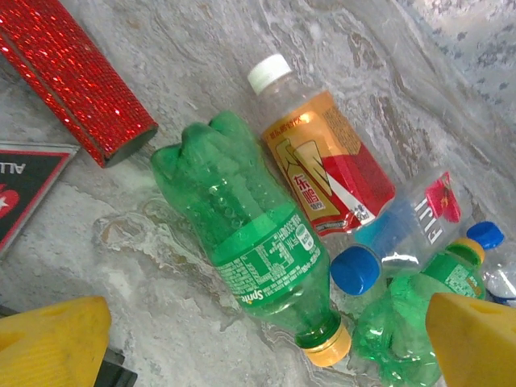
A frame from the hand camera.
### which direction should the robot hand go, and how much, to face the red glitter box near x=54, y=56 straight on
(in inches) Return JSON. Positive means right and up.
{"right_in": -4.1, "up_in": 2.6}

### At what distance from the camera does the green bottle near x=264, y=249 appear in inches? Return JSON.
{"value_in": 6.4}

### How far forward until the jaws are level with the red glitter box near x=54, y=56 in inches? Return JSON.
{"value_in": 3.8}

